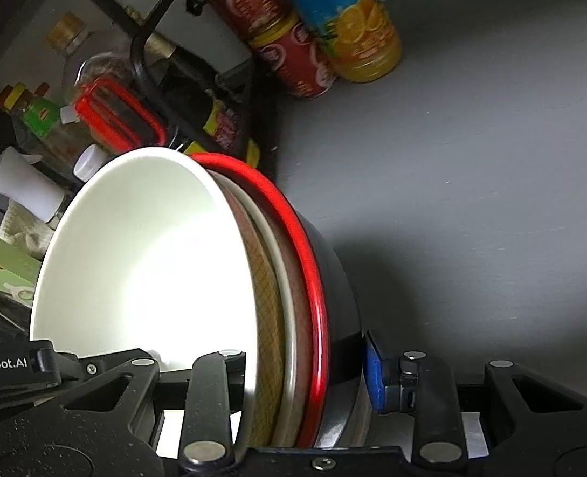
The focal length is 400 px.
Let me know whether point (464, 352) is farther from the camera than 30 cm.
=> No
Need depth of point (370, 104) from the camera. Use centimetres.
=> Approx. 37.2 cm
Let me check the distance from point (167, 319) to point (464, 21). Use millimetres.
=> Approx. 405 mm
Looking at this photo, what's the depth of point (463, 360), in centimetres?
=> Approx. 21.8 cm
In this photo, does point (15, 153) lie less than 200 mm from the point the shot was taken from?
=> No
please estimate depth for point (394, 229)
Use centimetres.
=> Approx. 29.1 cm
